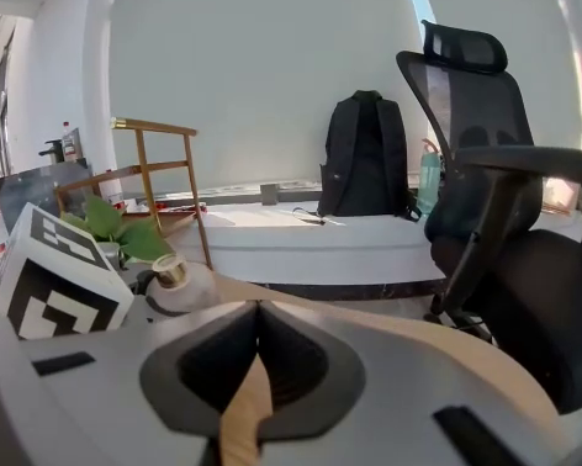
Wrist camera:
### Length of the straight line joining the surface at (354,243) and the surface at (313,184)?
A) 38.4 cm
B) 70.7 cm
A)

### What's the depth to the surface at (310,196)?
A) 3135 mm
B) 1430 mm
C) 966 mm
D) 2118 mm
C)

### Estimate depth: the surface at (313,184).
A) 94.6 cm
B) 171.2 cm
A)

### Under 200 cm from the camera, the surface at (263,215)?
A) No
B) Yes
B)

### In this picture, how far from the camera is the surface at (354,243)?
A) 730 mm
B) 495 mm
A)

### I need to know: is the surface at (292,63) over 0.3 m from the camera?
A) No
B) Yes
B)

